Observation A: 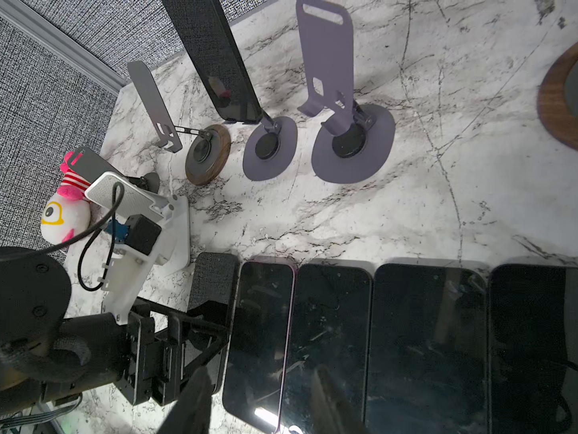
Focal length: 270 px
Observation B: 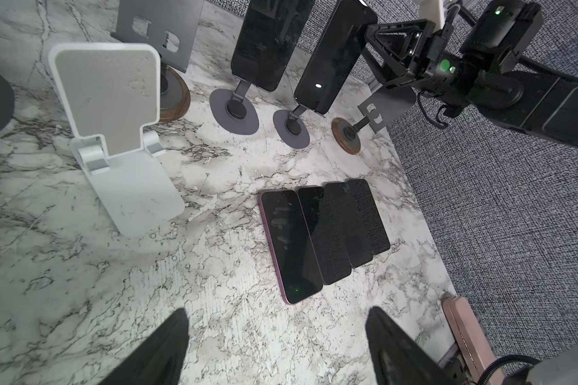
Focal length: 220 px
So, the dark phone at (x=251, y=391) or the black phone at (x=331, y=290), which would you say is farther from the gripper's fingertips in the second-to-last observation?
dark phone
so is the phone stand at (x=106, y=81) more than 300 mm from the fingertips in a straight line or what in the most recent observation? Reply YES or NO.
NO.
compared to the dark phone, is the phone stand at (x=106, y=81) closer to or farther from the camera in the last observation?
closer
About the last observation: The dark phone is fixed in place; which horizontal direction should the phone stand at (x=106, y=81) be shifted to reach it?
right
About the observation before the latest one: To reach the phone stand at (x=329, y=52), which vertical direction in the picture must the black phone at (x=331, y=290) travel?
up
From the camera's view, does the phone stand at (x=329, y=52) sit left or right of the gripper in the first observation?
right
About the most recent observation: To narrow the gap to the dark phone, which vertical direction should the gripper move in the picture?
up
